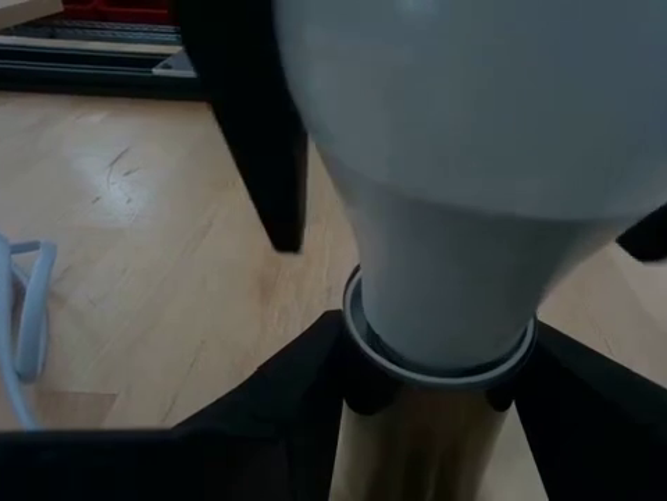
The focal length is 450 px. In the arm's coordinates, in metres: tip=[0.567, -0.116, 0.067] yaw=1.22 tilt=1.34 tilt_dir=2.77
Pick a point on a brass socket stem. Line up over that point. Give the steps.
Brass socket stem: at (423, 452)
Where the gripper would land: (401, 474)
Gap right in the image: about -0.002 m
Gap up in the image: about -0.026 m, ignoring height (the point only appears above the landing spot because of the viewpoint)
Image right, in the arm's axes = (cos(yaw), sin(yaw)) = (cos(1.22), sin(1.22)) = (0.344, 0.939)
Image up, in the arm's axes = (-sin(yaw), cos(yaw)) = (-0.939, 0.344)
Move = gap right * image right + gap up * image up = -0.002 * (0.344, 0.939) + (-0.026) * (-0.939, 0.344) = (0.024, -0.011) m
New position = tip + move = (0.567, -0.116) + (0.024, -0.011) = (0.591, -0.127) m
Length of the move = sqrt(0.024^2 + (-0.011)^2) = 0.026 m
Lined up before the move (within 0.02 m)? 0.026 >= 0.02, so no
